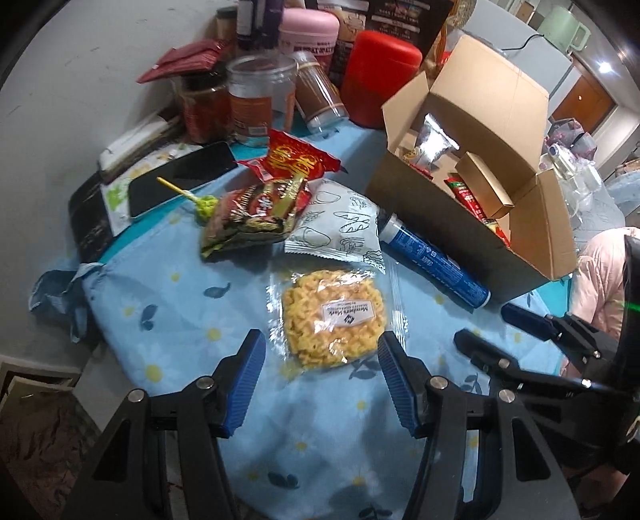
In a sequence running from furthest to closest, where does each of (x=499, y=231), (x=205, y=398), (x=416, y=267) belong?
(x=499, y=231)
(x=416, y=267)
(x=205, y=398)

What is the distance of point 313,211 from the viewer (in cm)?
20.4

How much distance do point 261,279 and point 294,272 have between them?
0.099 ft

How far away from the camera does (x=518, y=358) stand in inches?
9.13

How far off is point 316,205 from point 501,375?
188mm

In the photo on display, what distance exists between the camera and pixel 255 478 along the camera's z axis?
5.73 inches

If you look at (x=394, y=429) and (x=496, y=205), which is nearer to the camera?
(x=394, y=429)

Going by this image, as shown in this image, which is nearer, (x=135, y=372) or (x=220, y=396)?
(x=220, y=396)

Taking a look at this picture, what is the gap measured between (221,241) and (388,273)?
0.162 m

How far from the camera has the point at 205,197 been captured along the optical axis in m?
0.215

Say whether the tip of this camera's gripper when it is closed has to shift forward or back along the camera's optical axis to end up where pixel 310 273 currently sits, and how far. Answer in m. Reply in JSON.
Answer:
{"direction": "forward", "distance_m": 0.081}

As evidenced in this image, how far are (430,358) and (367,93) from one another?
34.9 centimetres

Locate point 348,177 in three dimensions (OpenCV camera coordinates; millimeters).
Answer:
(35, -114, 283)

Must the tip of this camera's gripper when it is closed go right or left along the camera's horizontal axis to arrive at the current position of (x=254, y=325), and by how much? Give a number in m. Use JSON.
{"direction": "left", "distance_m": 0.055}

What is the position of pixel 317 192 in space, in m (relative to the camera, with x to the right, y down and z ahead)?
(-0.002, -0.072, 0.218)

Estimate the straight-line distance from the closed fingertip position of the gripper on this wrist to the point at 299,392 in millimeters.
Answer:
86

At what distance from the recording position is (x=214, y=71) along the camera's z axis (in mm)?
191

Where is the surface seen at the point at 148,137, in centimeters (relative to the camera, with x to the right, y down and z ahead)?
(-23.2, -18.1, 23.6)

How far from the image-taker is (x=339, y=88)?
337mm

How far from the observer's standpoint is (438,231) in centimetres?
22.6

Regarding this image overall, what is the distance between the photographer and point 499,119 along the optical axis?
0.870 ft

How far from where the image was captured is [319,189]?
220mm

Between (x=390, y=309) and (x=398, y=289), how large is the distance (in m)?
0.023

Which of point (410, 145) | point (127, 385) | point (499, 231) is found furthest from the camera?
point (410, 145)

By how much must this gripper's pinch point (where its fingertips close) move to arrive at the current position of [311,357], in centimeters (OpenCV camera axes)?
(-0.6, 3.3, 5.5)

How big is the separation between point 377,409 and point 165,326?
20.0cm

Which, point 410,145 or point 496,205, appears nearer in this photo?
point 496,205
